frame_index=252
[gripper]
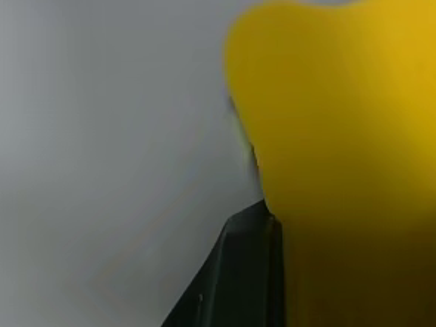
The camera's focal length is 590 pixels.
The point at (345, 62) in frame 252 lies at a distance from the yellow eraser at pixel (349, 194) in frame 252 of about 1.9 centimetres.
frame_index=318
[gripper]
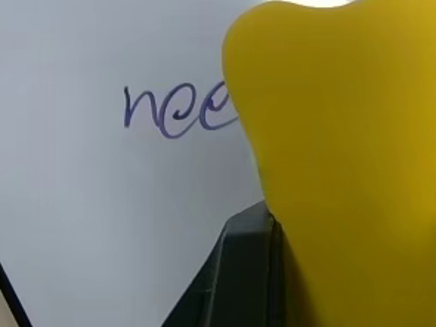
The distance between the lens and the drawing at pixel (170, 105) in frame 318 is 23.4 centimetres.
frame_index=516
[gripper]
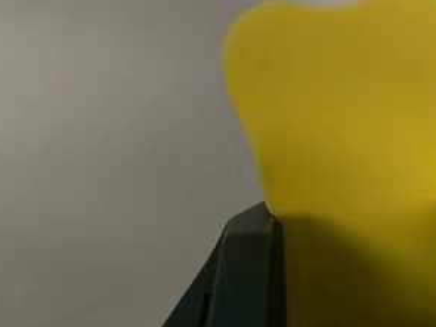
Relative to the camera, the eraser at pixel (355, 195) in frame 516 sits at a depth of 8.4 centimetres.
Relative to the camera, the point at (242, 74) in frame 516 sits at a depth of 8.8 centimetres.
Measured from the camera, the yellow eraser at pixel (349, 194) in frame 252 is 8.1 centimetres away.
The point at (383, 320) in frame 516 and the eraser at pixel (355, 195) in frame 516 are 1.9 centimetres apart.
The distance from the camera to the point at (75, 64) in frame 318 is 24.5 centimetres.
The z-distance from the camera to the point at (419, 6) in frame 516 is 8.4 centimetres.
